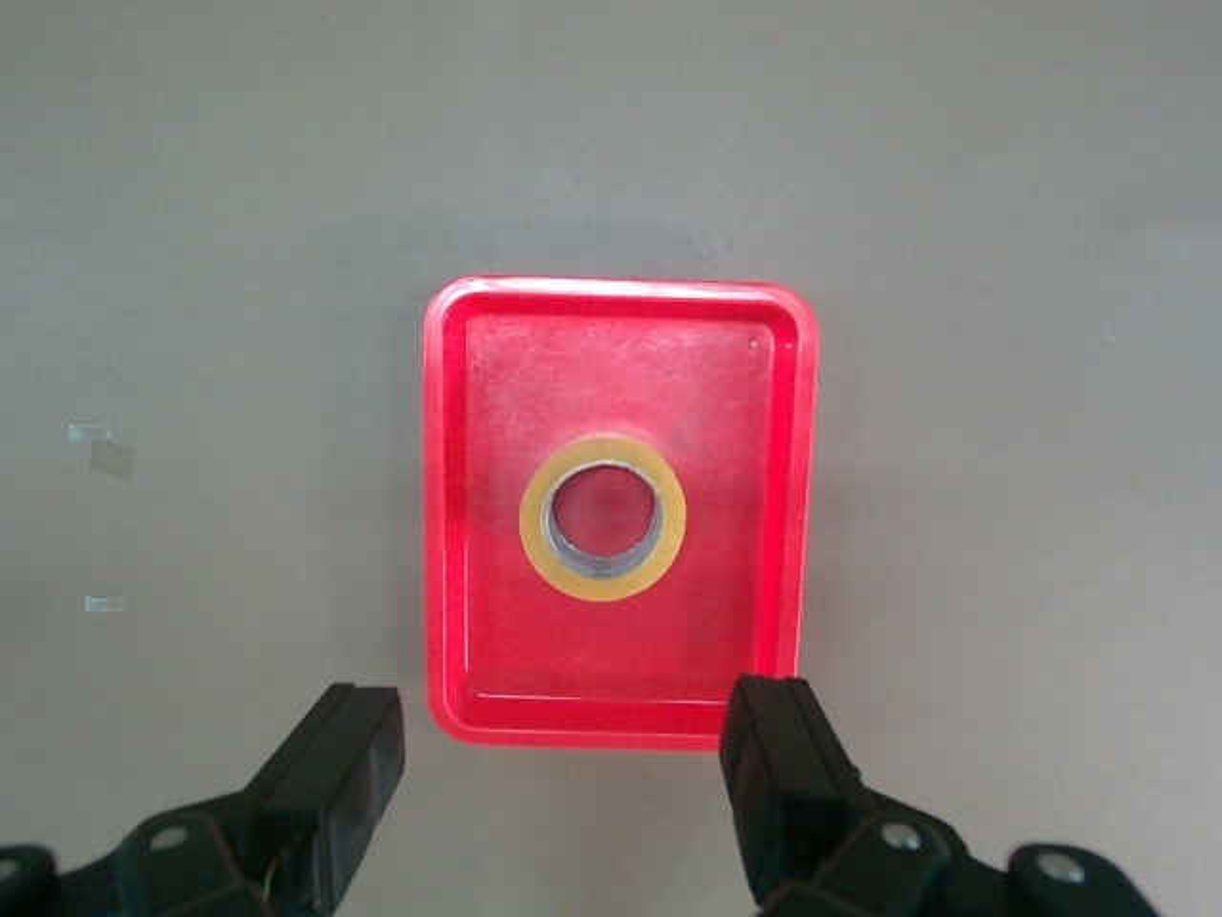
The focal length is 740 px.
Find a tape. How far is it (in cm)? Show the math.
Pixel: (596, 577)
Edge pixels: (520, 517), (686, 517)
Size in the image = 686 - 520 = 166 px
True size ≈ 11.2 cm
Distance from the camera = focal length · true size / size in the image = 740 · 11.2 / 166 = 49.9 cm
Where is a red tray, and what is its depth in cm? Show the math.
Pixel: (655, 392)
Edge pixels: (611, 745), (621, 281)
Size in the image = √((621 - 611)² + (745 - 281)²) = 464 px
True size ≈ 33.2 cm
Distance from the camera = focal length · true size / size in the image = 740 · 33.2 / 464 = 52.9 cm
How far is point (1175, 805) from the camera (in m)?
0.57
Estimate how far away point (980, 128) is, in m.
0.51
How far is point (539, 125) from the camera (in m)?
0.51
